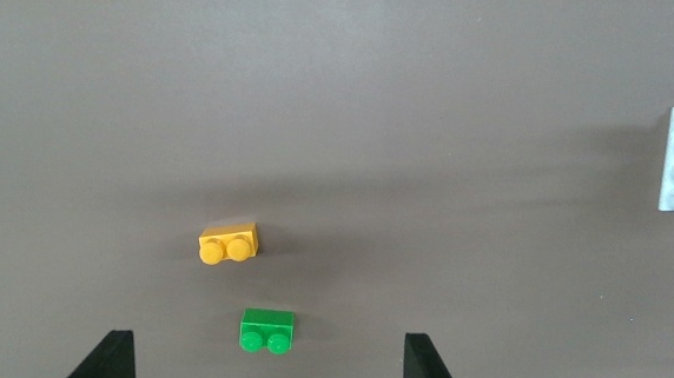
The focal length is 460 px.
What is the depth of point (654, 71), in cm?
52.6
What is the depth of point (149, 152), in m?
0.543
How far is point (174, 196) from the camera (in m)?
0.553
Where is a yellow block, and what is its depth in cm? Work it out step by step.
Position in the image: (222, 241)
Edges: (201, 246), (257, 241)
Span in pixels = sqrt((257 - 201)^2 + (246 - 241)^2) = 56 px
True span: about 6.4 cm
Distance from the camera = focal length * true span / span in pixels = 460 * 6.4 / 56 = 52.6 cm
